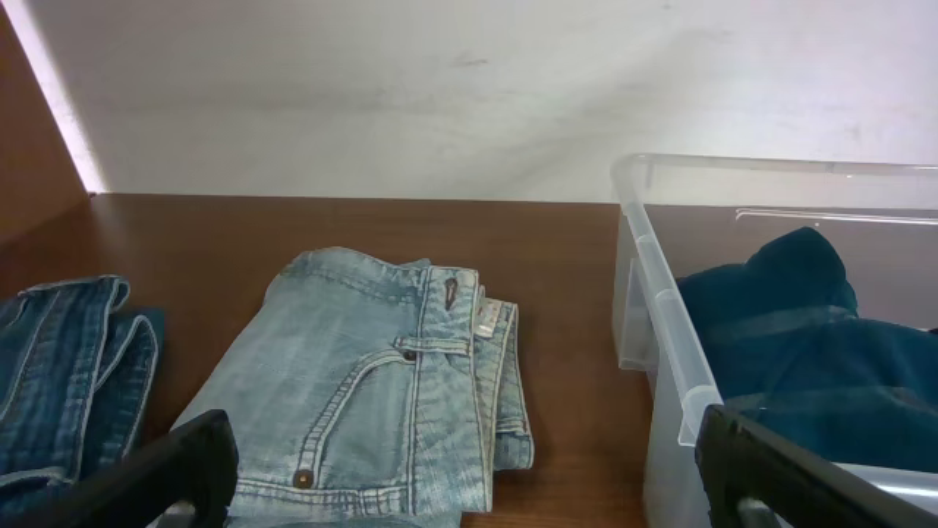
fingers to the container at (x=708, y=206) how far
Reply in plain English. From the end effector fingertips to the container it is 0.330 metres.
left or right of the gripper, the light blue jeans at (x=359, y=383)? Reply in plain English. To reach the light blue jeans at (x=359, y=383), the hand has to go left.
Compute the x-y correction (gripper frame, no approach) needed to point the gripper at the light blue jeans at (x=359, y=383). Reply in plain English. The alignment correction needed for the light blue jeans at (x=359, y=383) in the tool frame is 0.069 metres left and 0.125 metres down.
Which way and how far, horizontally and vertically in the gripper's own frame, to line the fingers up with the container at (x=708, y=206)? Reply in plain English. The in-plane displacement from the gripper axis to the container at (x=708, y=206) amounts to 0.181 metres right and 0.045 metres down.
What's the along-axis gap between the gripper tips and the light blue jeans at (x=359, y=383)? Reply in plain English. To be level with the light blue jeans at (x=359, y=383), the gripper must still advance 0.164 metres.
